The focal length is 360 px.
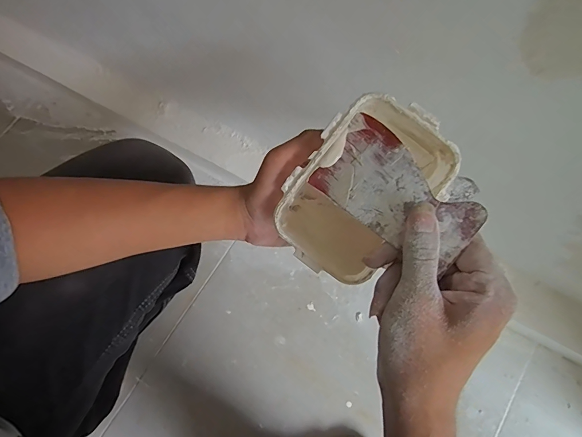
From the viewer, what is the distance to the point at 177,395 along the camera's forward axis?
669mm

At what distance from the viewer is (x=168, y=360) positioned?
0.688m

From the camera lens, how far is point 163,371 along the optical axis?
0.683 meters

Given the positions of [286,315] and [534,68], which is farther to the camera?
[286,315]

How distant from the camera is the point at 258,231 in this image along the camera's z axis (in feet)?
1.098

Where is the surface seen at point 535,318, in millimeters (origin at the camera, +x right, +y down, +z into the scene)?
(451, 185, 673)

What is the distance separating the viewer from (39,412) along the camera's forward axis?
1.115 feet

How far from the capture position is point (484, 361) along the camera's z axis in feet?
2.290

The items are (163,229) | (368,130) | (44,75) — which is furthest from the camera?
(44,75)

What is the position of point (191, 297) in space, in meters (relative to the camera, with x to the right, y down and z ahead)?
(-0.199, 0.158, 0.725)

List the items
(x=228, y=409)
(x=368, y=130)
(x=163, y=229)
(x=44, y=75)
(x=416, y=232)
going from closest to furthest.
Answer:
(x=416, y=232), (x=368, y=130), (x=163, y=229), (x=228, y=409), (x=44, y=75)

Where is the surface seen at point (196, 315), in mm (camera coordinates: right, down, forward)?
(-185, 190, 715)

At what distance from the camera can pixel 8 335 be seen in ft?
1.067

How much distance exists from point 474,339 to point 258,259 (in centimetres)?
55.6

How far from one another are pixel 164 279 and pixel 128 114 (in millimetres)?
566

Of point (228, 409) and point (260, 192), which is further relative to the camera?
point (228, 409)

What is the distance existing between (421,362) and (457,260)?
0.071m

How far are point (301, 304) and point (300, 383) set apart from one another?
0.473 feet

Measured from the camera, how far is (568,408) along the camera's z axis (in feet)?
2.158

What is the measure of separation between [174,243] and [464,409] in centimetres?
64.7

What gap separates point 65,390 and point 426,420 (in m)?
0.327

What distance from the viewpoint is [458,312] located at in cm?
22.0

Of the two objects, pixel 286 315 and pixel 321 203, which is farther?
pixel 286 315
